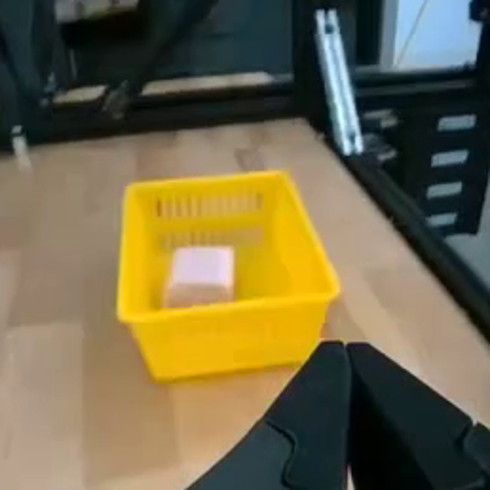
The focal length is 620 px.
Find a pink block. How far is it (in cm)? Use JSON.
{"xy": [200, 274], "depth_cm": 38.1}
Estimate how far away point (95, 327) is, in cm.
38.5
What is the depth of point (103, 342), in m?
0.372
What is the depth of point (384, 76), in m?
0.735
